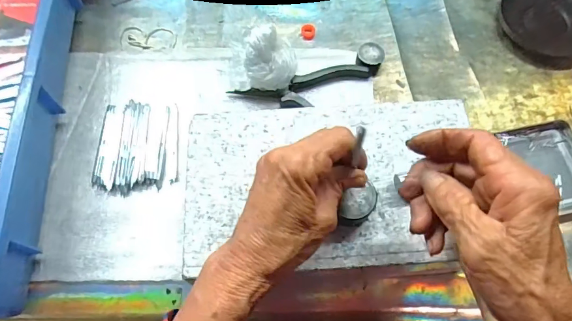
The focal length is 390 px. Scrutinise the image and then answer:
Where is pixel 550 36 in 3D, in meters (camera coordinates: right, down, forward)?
(0.323, -0.152, 0.481)

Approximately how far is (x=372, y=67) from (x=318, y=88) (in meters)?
0.067

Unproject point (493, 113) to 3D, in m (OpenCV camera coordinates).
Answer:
(0.232, -0.053, 0.442)

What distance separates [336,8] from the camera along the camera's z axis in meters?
0.506

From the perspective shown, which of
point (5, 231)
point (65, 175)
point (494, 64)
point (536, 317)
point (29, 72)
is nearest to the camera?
point (536, 317)

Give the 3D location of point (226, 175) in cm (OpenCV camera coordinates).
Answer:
(-4.9, 1.2, 32.5)

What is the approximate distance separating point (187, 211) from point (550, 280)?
238mm

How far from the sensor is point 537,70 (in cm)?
46.6

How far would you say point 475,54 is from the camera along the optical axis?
47.5 cm

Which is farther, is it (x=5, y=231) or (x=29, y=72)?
(x=29, y=72)

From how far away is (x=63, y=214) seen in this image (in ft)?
1.267

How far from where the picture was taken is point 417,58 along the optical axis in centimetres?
46.9

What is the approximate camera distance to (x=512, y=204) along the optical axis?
198mm

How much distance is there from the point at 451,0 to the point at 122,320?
539mm

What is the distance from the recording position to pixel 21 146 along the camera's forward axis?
340mm

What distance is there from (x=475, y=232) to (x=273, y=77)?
273 millimetres

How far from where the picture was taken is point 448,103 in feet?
1.166

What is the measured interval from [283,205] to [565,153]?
35.7 centimetres

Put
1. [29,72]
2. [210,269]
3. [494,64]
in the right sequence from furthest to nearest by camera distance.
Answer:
[494,64]
[29,72]
[210,269]

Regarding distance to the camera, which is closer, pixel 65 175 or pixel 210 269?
pixel 210 269

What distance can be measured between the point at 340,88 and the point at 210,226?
232 mm

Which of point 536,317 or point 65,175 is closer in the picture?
point 536,317

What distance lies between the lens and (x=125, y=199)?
39.3cm
